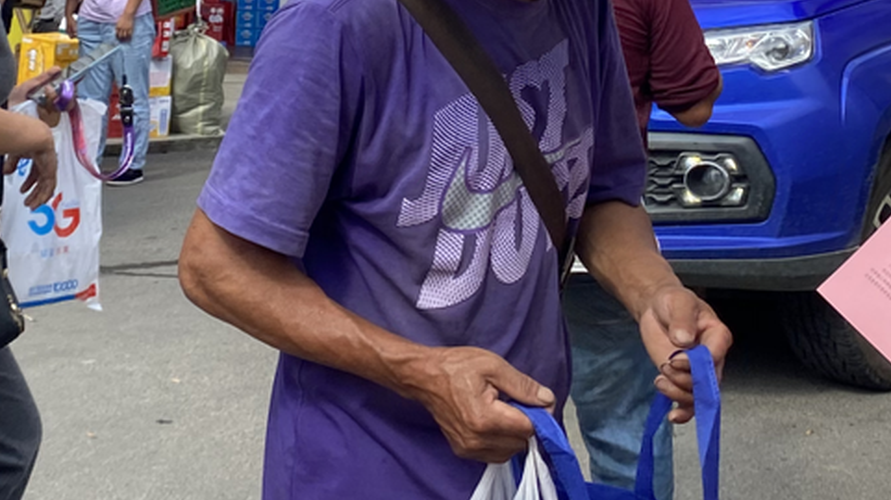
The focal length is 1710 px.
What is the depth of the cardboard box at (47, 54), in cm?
727.0
